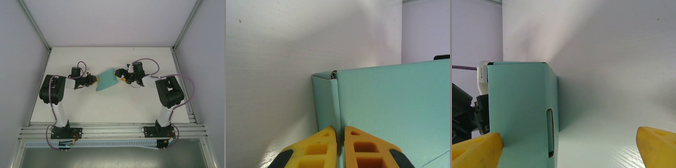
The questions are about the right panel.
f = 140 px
Lining up with the box at (516, 104) — what's the left/right and up/down move for the gripper? Reply in plain English. Answer: To aim the arm at the box at (516, 104), jog it 3.5 cm to the left and 1.7 cm up.
How much further along its pointing direction must the tool tip go to reach the level of the box at (516, 104)? Reply in plain English. Answer: Along the gripper's pointing direction, the box at (516, 104) lies ahead of the fingertips by 1.2 cm.
